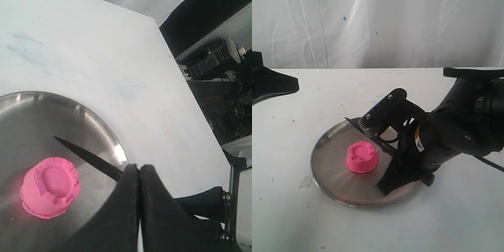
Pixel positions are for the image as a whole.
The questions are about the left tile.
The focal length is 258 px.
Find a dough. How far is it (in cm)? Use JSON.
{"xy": [51, 186], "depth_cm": 31.4}
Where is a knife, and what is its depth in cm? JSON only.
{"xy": [85, 155], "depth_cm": 39.9}
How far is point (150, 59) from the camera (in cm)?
71.6
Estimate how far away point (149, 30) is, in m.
0.817
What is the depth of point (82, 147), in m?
0.402
